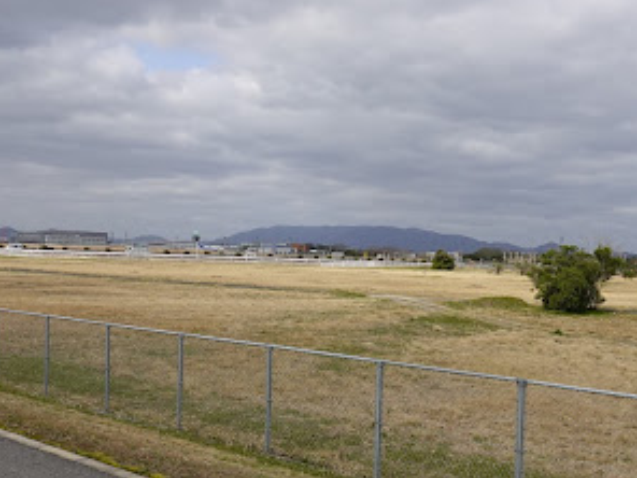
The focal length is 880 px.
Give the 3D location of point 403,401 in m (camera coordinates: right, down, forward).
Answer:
(1.73, 3.31, 17.55)

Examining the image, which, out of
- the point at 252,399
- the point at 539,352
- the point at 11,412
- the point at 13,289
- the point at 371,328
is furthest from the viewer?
the point at 13,289

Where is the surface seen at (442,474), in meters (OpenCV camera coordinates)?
(1.70, 3.26, 11.79)

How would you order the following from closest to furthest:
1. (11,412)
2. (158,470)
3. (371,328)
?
(158,470) < (11,412) < (371,328)

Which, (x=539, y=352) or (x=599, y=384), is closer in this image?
(x=599, y=384)

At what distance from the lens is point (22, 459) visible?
10972 millimetres

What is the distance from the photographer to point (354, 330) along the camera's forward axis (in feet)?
109

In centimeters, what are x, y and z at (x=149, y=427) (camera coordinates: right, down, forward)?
(-267, 303, 1422)

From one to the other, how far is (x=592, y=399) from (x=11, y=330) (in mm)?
19263

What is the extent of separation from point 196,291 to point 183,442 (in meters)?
44.6

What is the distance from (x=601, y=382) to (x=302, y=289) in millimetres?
38986

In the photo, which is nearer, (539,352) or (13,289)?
(539,352)

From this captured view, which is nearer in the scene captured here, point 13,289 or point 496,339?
point 496,339

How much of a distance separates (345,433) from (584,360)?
14474 millimetres

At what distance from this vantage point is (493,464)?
12498mm

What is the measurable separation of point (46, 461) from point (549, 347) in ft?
72.8

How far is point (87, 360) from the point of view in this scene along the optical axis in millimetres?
22663

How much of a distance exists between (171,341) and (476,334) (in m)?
12.9

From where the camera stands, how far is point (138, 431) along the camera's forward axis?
1356cm

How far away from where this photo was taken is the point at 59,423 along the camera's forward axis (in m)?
13.6

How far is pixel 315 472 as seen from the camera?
1124cm

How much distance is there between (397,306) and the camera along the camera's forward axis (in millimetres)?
44423
